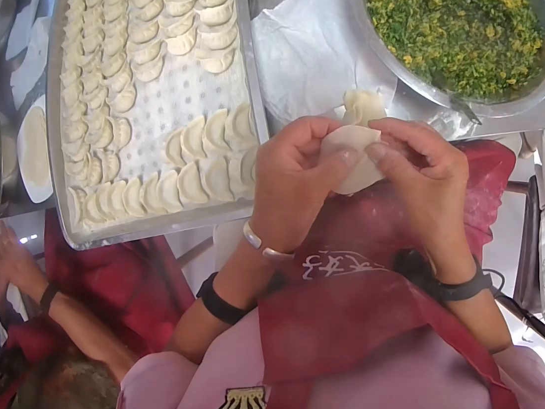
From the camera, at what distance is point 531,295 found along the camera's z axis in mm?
500

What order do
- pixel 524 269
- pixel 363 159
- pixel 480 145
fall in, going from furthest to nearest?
pixel 524 269 → pixel 480 145 → pixel 363 159

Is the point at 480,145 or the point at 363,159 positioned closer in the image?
the point at 363,159

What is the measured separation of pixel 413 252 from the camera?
0.309 meters

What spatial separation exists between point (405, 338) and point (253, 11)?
41.3 centimetres

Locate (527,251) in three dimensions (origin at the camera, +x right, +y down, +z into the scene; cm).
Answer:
(56.0, 12.3, 51.1)

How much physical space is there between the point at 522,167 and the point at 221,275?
40.42 inches

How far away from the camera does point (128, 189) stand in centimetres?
41.4

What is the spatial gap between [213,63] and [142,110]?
5.43 inches

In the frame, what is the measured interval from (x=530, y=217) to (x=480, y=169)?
0.259 m

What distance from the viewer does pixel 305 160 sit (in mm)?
285

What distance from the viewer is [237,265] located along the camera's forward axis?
0.896 ft

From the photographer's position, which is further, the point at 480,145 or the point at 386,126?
the point at 480,145

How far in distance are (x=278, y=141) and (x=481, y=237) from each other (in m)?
0.359

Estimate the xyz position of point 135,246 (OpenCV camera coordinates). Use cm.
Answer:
(-30.5, 9.3, 62.5)

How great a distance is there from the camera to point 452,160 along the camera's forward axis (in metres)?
0.216

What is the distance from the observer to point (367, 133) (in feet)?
0.821

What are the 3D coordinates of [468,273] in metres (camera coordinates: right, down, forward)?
(0.177, 0.069, 0.238)

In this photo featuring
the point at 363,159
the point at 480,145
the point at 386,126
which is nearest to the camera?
the point at 386,126

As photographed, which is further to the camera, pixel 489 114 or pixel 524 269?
pixel 524 269

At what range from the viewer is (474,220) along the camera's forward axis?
40.6 centimetres

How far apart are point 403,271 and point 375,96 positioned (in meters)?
0.210

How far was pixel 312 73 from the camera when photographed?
1.152 ft
